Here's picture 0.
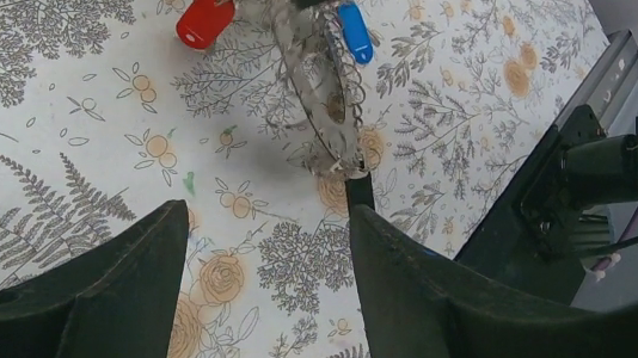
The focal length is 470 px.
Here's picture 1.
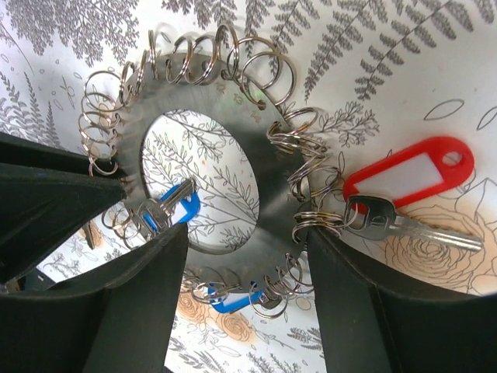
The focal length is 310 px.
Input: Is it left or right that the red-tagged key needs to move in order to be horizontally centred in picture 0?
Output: Right.
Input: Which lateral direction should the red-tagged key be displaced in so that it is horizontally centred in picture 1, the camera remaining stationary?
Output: Left.
